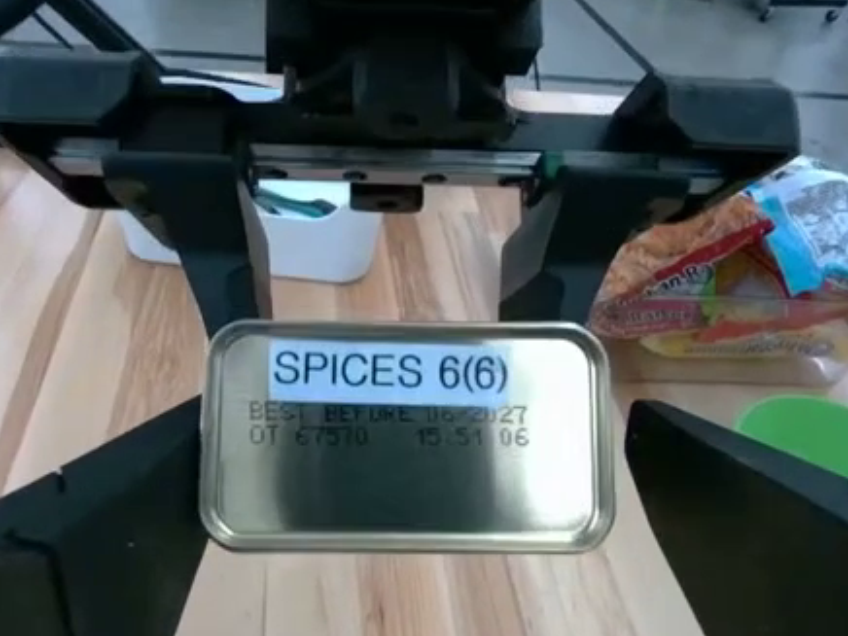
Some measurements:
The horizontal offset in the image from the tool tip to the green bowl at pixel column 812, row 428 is 24.2 centimeters right.
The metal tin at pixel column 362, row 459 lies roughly 2.3 centimeters from the fingertips.
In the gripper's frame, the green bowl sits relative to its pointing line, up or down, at 13.2 centimeters down.
